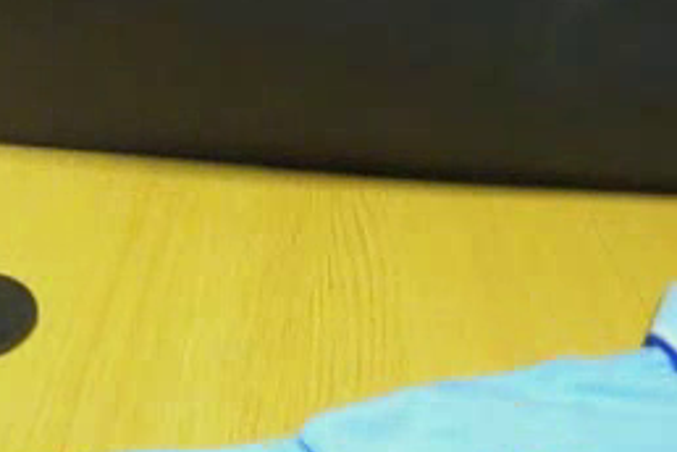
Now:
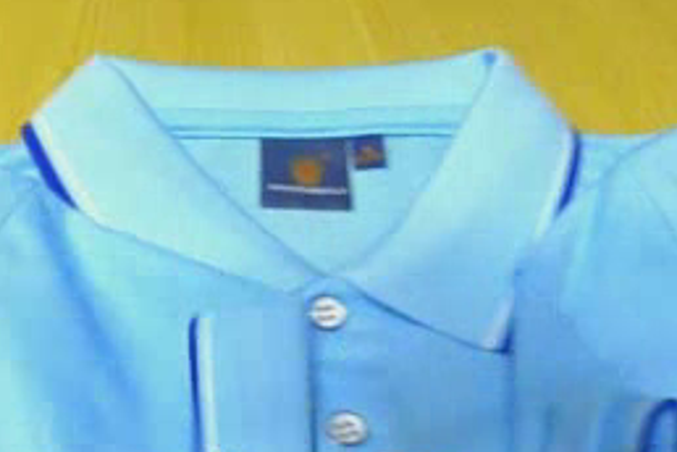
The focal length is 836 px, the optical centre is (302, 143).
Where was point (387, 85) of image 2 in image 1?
out of view
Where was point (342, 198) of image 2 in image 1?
out of view
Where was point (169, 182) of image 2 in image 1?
out of view
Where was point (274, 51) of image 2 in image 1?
out of view
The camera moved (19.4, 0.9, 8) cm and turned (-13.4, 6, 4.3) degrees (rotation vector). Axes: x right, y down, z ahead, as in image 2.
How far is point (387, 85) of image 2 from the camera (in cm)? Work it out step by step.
In image 1: out of view, so can't triangulate
Depth ≈ 27.5 cm
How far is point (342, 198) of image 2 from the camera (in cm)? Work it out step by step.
In image 1: out of view, so can't triangulate
Depth ≈ 24.8 cm
